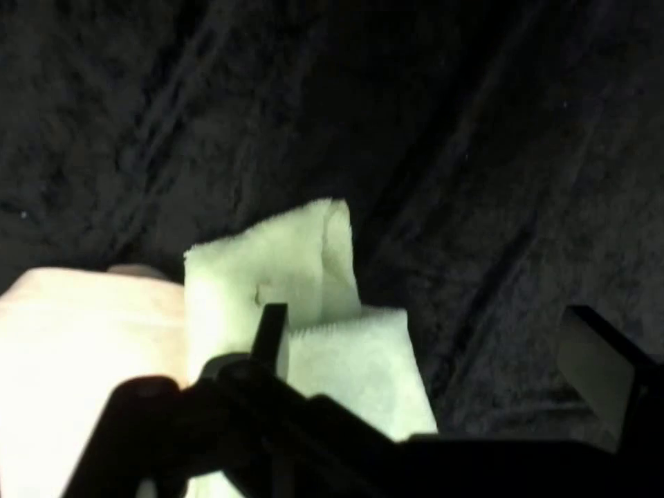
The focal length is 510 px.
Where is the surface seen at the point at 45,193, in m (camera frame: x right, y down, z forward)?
(-0.147, -0.029, 0.260)

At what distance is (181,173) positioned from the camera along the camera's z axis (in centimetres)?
26.3

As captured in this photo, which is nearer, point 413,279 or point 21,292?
point 21,292

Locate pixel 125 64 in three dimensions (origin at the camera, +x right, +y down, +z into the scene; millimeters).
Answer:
(-98, -87, 240)

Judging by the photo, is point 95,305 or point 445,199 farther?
point 445,199

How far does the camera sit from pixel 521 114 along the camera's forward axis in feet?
0.882

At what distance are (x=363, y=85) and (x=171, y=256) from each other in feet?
0.453

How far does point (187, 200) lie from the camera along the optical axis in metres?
0.269

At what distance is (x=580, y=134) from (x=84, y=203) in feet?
0.877

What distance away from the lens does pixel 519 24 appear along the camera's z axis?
25.1 cm

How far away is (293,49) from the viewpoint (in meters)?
0.245

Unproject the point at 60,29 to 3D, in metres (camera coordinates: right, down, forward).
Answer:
(-0.124, -0.100, 0.232)

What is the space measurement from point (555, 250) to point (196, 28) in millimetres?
232

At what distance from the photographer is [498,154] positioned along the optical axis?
276mm

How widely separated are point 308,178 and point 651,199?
20.2cm

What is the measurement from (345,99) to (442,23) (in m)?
0.059

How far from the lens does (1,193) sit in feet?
0.846

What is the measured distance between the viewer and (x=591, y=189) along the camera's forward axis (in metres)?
0.291

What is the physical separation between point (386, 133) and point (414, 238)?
0.063 meters

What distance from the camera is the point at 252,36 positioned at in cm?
24.1
